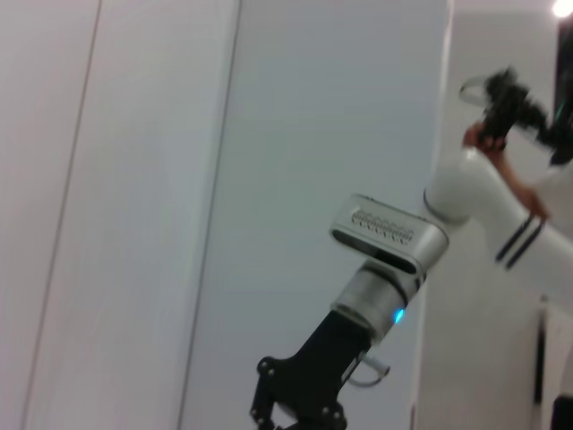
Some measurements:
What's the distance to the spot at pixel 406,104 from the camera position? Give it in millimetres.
940
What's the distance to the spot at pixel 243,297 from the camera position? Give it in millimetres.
960
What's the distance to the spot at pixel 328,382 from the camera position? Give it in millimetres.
502
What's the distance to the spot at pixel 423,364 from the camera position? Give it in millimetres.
1782
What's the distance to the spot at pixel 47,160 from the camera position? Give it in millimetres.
595
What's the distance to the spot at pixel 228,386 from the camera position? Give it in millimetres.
942
